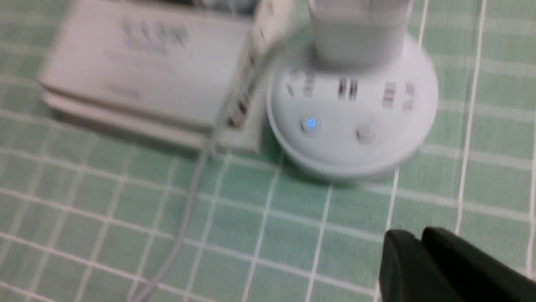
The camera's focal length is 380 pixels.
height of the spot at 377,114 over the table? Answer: 0.031 m
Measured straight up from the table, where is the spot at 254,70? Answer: 0.018 m
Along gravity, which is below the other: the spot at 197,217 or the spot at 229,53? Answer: The spot at 197,217
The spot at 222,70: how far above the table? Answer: 0.035 m
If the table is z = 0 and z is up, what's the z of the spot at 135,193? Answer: 0.000 m
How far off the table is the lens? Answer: 0.309 m
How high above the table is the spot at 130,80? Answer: 0.037 m
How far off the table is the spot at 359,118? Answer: 0.031 m
